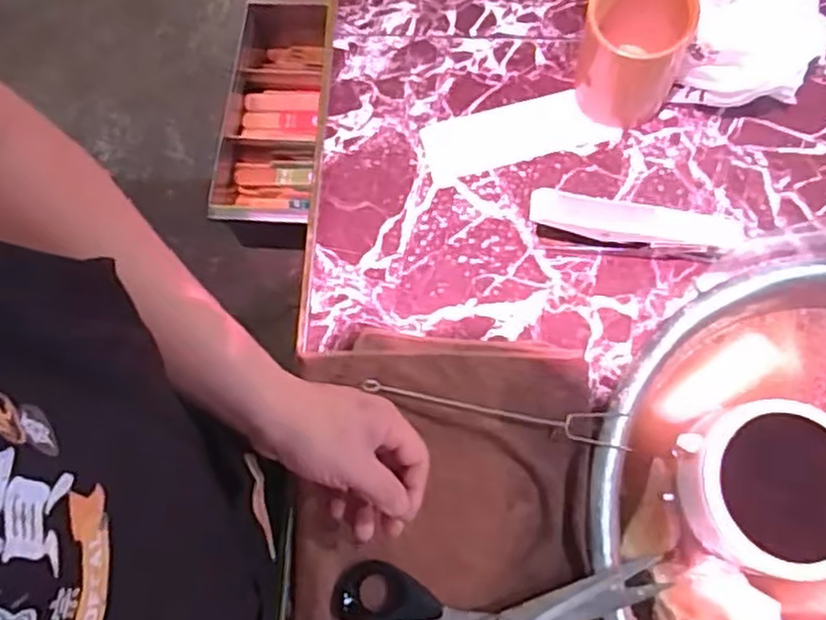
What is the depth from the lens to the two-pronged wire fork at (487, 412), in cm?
56.5
